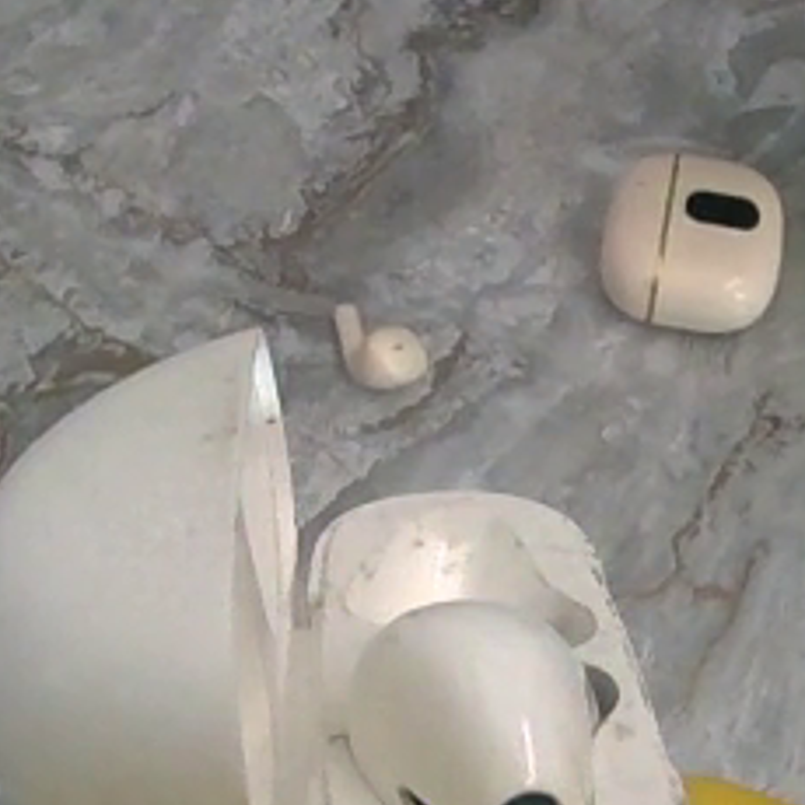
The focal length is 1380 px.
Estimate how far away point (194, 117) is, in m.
0.405
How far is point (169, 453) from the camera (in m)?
0.072
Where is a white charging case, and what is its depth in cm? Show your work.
Position in the image: (694, 225)
Edges: (603, 243), (782, 243)
Span in pixels = 782 - 603 = 179 px
Real span: about 4.4 cm
Distance = focal length * real span / span in pixels = 1380 * 4.4 / 179 = 33.9 cm
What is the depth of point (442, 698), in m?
0.070
